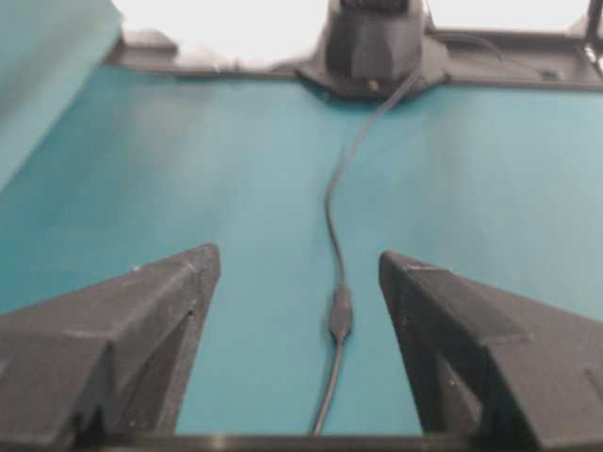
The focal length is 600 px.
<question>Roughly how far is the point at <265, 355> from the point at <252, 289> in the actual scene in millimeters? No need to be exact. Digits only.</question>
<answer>61</answer>
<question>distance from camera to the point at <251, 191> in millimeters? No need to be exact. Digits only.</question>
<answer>523</answer>
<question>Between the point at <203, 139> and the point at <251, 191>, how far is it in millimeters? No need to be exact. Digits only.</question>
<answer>85</answer>
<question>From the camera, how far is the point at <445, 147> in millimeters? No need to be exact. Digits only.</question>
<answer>567</answer>
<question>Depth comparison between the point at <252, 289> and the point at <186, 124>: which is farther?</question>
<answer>point at <186, 124></answer>
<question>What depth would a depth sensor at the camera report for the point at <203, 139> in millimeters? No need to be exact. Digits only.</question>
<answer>570</answer>
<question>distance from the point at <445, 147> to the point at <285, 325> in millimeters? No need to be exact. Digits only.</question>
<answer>254</answer>
